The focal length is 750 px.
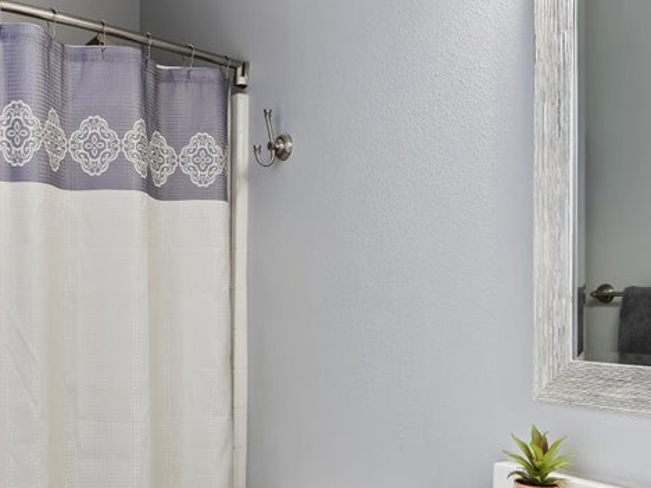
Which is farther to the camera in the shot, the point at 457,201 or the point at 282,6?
the point at 282,6

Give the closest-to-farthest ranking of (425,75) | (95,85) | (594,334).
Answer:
(594,334) < (425,75) < (95,85)

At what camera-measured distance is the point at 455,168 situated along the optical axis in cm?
145

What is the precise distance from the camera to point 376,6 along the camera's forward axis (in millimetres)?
1638

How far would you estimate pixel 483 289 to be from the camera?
4.55ft

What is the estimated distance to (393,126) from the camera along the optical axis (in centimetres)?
158

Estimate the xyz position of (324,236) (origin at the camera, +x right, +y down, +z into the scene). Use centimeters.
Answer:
(-1, -1, 175)

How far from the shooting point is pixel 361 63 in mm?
1666

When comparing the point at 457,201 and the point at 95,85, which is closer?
the point at 457,201

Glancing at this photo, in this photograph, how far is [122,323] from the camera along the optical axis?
5.78ft

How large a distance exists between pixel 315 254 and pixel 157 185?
469 mm

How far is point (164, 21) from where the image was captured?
2.43 m

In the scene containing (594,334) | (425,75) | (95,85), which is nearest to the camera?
(594,334)

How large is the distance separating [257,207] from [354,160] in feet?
1.32

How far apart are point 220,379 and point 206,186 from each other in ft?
1.67

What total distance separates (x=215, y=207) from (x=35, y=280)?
536 millimetres

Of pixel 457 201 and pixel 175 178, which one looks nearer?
pixel 457 201

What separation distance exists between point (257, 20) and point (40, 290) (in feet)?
2.98

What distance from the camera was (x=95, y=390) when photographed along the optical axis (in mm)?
1727

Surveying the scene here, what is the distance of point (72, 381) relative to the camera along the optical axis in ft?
5.62

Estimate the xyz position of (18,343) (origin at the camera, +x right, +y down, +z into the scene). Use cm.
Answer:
(-69, 22, 158)

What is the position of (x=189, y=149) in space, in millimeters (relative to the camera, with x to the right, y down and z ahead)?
(-366, -246, 1955)

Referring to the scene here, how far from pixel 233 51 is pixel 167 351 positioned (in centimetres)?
85
